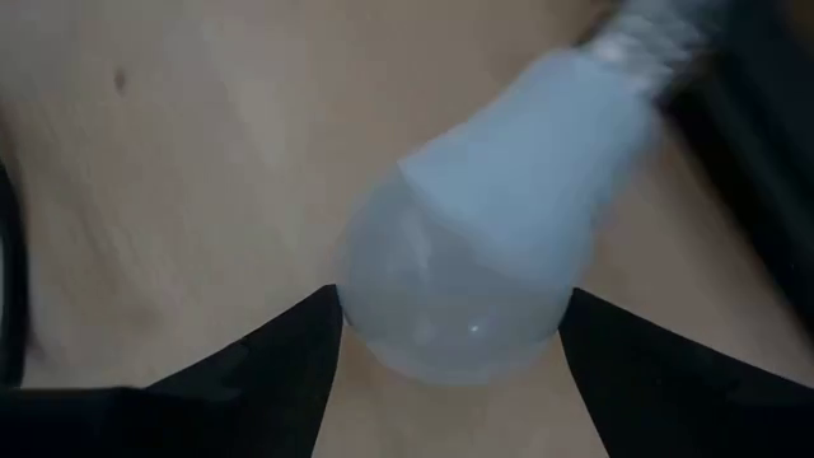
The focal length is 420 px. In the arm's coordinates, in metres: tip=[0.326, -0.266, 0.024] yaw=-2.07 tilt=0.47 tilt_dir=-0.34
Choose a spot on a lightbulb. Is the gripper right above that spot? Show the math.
Lightbulb: pixel (471, 255)
Going straight down, the gripper lands at: (447, 298)
Offset right in the image ≈ 0.007 m
Offset up in the image ≈ 0.013 m
Image right, in the arm's axes = (cos(yaw), sin(yaw)) = (cos(-2.07), sin(-2.07)) = (-0.479, -0.878)
Image up, in the arm's axes = (-sin(yaw), cos(yaw)) = (0.878, -0.479)
Move = offset right · image right + offset up · image up = 0.007 · (-0.479, -0.878) + 0.013 · (0.878, -0.479) = (0.008, -0.012) m
Target = tip + move = (0.326, -0.266) + (0.008, -0.012) = (0.334, -0.278) m
Distance to move = √(0.008² + (-0.012)²) = 0.014 m
Lined up (within 0.02 m)? 0.014 < 0.02, so yes
